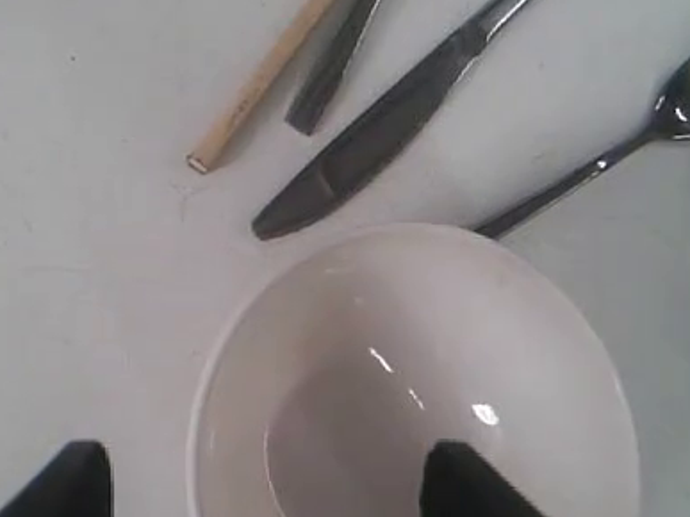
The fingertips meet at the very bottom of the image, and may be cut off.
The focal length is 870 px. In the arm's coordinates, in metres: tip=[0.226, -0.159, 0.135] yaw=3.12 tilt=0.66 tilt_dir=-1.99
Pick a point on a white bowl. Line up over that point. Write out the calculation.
White bowl: pixel (412, 336)
Where the gripper would land: (130, 497)
Offset right in the picture ≈ 0.074 m
Offset up in the picture ≈ 0.045 m
Picture right, in the arm's axes = (cos(yaw), sin(yaw)) = (cos(3.12), sin(3.12)) = (-1.000, 0.022)
Picture up, in the arm's axes = (-sin(yaw), cos(yaw)) = (-0.022, -1.000)
Move = offset right * picture right + offset up * picture up = 0.074 * (-1.000, 0.022) + 0.045 * (-0.022, -1.000) = (-0.075, -0.043) m
Goal = tip + move = (0.226, -0.159) + (-0.075, -0.043) = (0.151, -0.202) m
Distance to move = sqrt((-0.075)^2 + (-0.043)^2) = 0.086 m
Lined up to begin with (within 0.02 m)? 0.086 >= 0.02, so no
